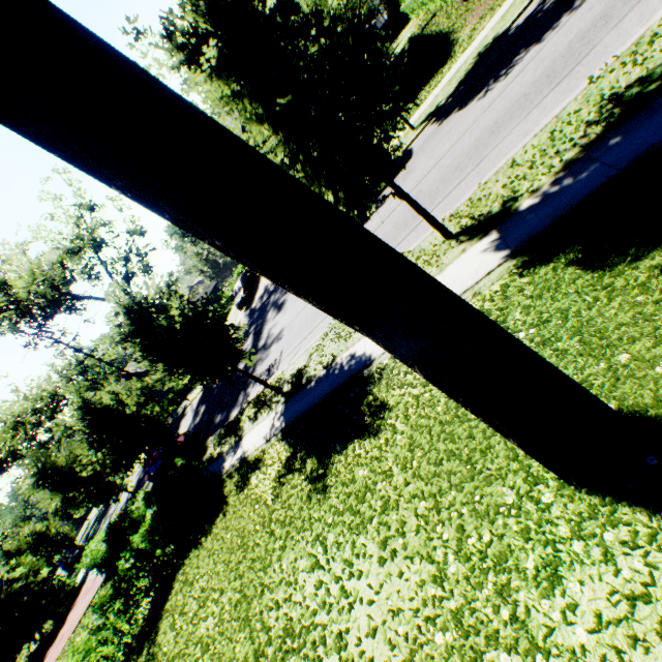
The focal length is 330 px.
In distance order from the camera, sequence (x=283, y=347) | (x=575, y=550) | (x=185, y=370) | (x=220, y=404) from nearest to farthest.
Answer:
(x=575, y=550) < (x=185, y=370) < (x=283, y=347) < (x=220, y=404)

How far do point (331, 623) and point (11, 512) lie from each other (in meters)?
92.6

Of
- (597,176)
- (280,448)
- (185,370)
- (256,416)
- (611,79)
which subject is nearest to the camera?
(597,176)

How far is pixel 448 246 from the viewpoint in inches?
312

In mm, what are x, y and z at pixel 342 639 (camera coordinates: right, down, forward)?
(150, 3906, 4188)

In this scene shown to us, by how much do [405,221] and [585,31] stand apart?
19.8 ft

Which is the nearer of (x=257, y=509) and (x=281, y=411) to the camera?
(x=257, y=509)

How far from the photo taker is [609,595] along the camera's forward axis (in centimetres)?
252

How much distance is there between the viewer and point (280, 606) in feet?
18.2

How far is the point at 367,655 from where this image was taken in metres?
3.81

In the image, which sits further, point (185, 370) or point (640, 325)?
point (185, 370)

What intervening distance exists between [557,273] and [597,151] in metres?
2.56

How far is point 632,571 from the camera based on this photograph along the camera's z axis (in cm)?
249

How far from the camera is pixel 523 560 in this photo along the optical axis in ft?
9.99

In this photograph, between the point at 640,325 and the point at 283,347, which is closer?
the point at 640,325

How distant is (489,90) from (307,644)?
15117mm

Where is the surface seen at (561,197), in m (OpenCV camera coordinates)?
(4.01, -2.33, 5.76)

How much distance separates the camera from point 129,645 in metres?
9.57

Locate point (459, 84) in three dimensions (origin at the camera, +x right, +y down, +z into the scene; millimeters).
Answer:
(5420, -10382, 13930)

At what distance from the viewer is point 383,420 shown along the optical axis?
6.23 meters

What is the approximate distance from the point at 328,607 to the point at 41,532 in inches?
1498

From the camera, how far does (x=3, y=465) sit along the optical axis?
148 ft

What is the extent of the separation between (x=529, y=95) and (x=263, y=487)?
41.5 feet
